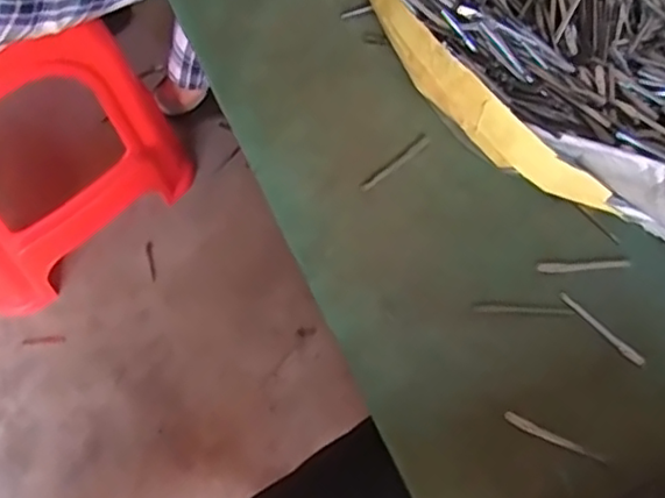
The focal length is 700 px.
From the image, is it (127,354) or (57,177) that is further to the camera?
(57,177)

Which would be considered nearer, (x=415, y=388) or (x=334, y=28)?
(x=415, y=388)

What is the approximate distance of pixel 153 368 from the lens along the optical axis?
1.076 metres

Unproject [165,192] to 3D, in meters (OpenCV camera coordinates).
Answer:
(-0.264, -0.090, 1.113)

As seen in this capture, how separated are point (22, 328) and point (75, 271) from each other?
117 millimetres

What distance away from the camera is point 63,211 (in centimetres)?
99.7

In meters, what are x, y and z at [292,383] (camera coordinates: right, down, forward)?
(-0.060, 0.204, 1.062)

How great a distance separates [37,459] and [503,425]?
80.8cm

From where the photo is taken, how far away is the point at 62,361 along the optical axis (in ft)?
3.546

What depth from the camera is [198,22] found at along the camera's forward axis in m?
0.602

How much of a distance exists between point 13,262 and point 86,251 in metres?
0.148

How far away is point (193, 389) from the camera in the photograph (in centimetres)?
105.1

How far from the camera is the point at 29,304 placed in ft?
3.551

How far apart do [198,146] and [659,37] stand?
839 millimetres

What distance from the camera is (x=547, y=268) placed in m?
0.494

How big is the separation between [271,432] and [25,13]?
649mm

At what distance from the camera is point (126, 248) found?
3.786 ft

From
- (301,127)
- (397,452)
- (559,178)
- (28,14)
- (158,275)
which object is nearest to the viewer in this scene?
(397,452)

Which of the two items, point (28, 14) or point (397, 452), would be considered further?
point (28, 14)

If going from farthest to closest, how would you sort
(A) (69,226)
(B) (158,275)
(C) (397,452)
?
(B) (158,275) > (A) (69,226) > (C) (397,452)

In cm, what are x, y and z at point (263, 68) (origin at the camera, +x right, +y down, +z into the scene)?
(-5.7, -15.1, 58.5)

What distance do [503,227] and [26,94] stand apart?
2.832ft

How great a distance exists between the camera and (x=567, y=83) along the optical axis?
1.710ft
